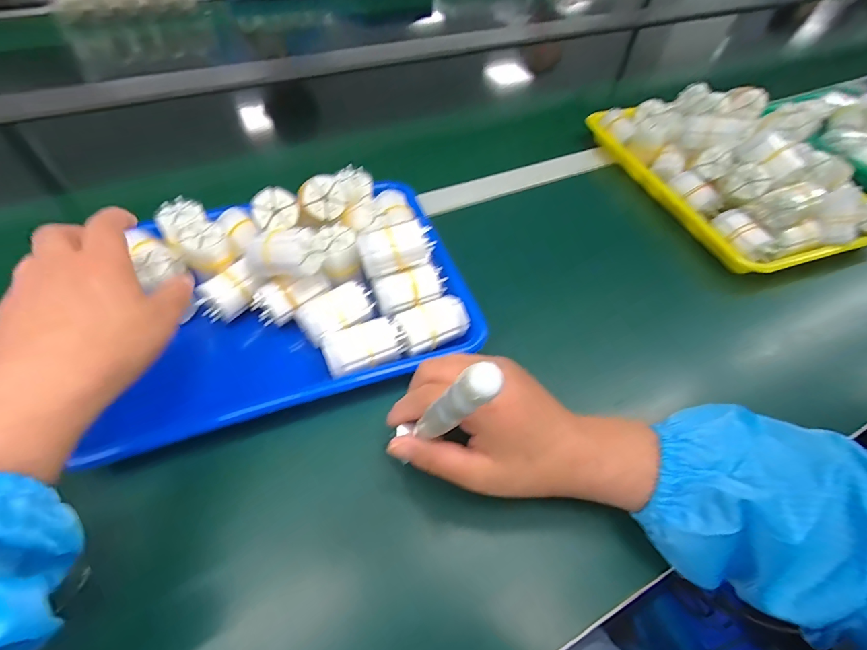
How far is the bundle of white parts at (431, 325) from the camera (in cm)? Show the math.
Opposite edges: (402, 337), (466, 311)
Real span ≈ 6.0 cm
Span in the image = sqrt((466 - 402)^2 + (337 - 311)^2) = 69 px
Focal length ≈ 410 px
Depth = focal length * real span / span in the image = 410 * 6.0 / 69 = 35.7 cm
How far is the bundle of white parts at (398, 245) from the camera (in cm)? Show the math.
Opposite edges: (360, 257), (429, 239)
Real span ≈ 6.3 cm
Span in the image = sqrt((429 - 360)^2 + (257 - 239)^2) = 71 px
Depth = focal length * real span / span in the image = 410 * 6.3 / 71 = 36.4 cm
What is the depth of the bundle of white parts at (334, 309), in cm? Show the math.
Opposite edges: (301, 329), (369, 292)
Real span ≈ 6.7 cm
Span in the image = sqrt((369 - 301)^2 + (329 - 292)^2) = 77 px
Depth = focal length * real span / span in the image = 410 * 6.7 / 77 = 35.7 cm
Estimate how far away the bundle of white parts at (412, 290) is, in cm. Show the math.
Opposite edges: (376, 303), (443, 278)
Real span ≈ 6.5 cm
Span in the image = sqrt((443 - 376)^2 + (303 - 278)^2) = 72 px
Depth = focal length * real span / span in the image = 410 * 6.5 / 72 = 37.0 cm
